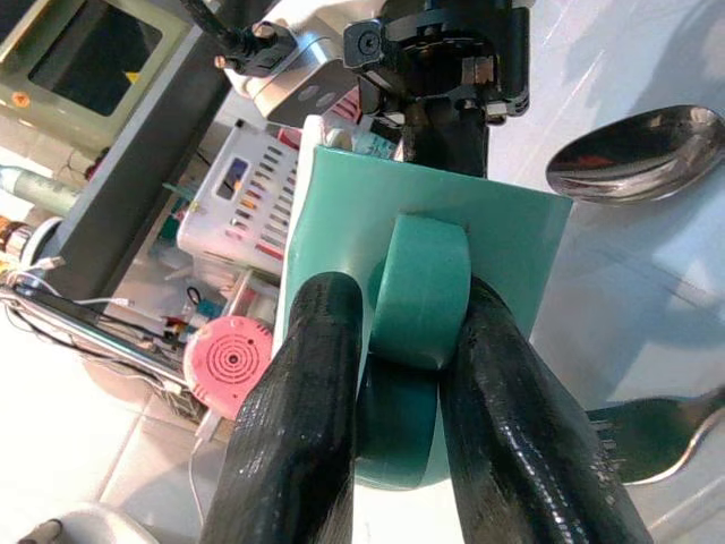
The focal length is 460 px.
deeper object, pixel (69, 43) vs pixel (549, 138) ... pixel (69, 43)
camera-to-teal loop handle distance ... 77 mm
